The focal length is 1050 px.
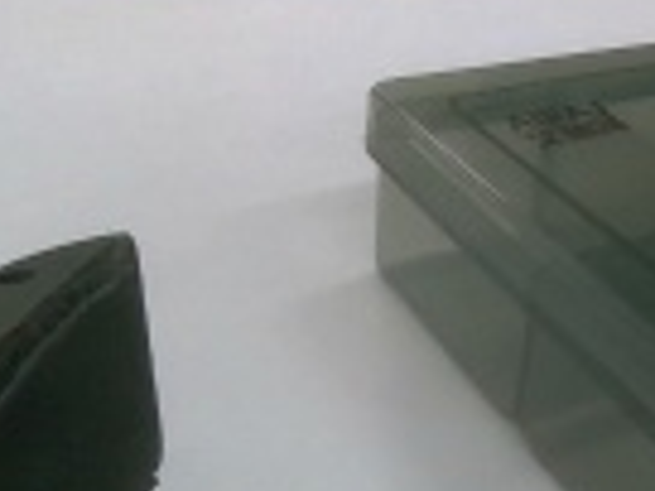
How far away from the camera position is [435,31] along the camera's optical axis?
0.379 metres

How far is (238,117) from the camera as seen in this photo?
315mm

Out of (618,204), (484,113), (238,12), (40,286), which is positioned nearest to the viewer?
(40,286)

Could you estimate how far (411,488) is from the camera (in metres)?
0.197

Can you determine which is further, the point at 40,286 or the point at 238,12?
the point at 238,12

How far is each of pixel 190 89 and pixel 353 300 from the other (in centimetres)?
11.4

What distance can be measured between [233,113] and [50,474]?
24.7 centimetres

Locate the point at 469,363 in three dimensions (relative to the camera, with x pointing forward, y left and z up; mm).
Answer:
(220, -30, -25)

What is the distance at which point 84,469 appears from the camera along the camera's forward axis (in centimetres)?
8.0

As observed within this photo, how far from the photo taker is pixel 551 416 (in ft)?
0.638

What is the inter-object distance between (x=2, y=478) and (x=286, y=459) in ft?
0.445

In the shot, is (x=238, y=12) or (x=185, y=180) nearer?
(x=185, y=180)

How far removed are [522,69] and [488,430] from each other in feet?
0.293

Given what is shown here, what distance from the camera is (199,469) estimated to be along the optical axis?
201 millimetres

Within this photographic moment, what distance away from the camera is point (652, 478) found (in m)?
0.169

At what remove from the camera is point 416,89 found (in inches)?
9.23

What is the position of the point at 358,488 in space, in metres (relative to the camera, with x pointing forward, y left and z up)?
(0.197, -0.007, -0.045)

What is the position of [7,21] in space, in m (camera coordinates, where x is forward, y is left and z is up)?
(0.362, 0.101, 0.073)

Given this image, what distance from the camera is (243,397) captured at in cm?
21.7

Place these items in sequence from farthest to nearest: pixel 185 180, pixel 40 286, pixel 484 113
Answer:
pixel 185 180
pixel 484 113
pixel 40 286

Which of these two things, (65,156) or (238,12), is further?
(238,12)

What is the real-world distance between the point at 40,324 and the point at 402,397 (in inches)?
5.75

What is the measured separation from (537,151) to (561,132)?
0.013 meters
